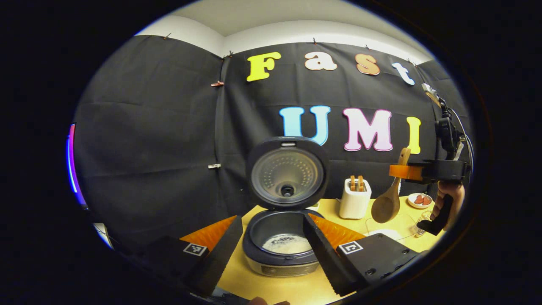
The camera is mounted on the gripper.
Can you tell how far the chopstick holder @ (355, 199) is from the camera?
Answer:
473 mm
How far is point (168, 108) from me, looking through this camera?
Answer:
581 mm
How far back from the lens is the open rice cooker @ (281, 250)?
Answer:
316 mm
